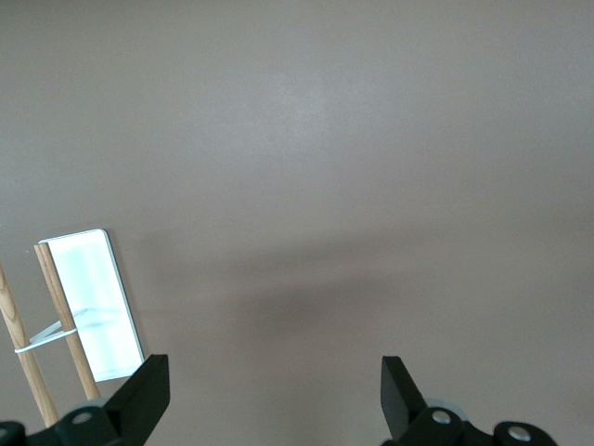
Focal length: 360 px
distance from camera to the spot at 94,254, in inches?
21.6 in
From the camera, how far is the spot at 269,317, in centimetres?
56.2 cm
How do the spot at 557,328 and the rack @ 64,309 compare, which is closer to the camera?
the rack @ 64,309
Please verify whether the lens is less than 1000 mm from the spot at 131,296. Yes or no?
yes
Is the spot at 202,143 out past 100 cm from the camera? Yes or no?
no
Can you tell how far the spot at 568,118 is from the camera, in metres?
0.505 m
